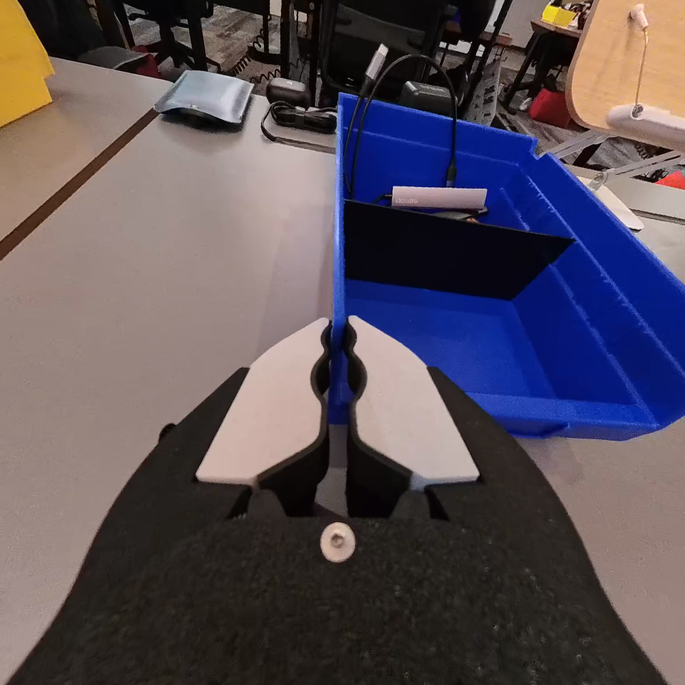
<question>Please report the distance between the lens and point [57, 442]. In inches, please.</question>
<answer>approximately 6.3 in</answer>
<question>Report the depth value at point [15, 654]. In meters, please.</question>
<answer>approximately 0.115 m</answer>
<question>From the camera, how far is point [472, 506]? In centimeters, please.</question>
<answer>approximately 5.8 cm</answer>
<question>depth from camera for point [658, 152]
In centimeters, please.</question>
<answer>approximately 352.5 cm</answer>
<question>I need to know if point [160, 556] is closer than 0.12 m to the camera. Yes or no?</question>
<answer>yes</answer>
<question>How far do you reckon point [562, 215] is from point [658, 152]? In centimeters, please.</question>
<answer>approximately 540.1 cm</answer>
